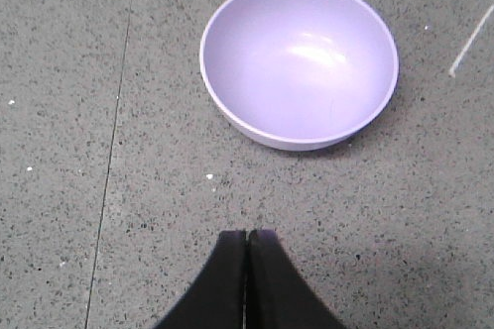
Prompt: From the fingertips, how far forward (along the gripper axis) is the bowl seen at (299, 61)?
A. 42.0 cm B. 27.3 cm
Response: B. 27.3 cm

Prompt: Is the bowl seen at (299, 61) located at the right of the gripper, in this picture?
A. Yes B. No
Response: A. Yes

